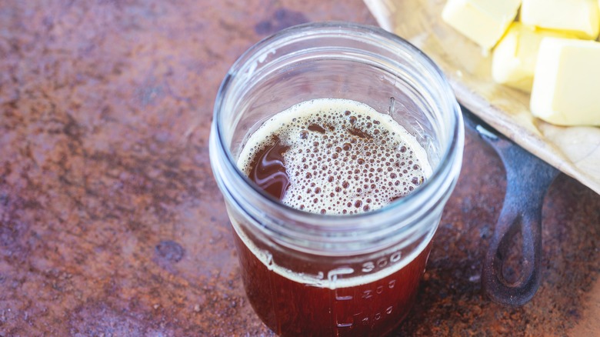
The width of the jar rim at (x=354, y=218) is 7.5 centimeters.
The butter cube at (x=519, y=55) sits 41.2 centimeters from the camera.
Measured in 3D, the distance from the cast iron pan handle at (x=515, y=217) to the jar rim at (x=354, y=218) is 10.8 centimeters.
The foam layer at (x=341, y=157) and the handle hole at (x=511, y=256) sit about 8.7 centimeters from each other.
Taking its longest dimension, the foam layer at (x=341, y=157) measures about 6.6 centimeters.
